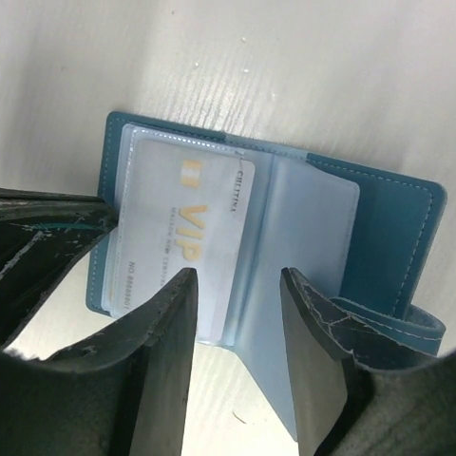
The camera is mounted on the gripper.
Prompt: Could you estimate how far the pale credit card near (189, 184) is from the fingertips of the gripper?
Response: about 2.0 inches

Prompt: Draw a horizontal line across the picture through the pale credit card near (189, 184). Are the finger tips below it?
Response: yep

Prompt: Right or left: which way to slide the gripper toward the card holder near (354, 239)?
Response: right

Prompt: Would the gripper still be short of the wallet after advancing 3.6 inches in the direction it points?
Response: nope

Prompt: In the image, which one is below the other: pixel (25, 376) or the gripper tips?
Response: pixel (25, 376)

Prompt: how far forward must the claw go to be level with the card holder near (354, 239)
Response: about 1.0 inches

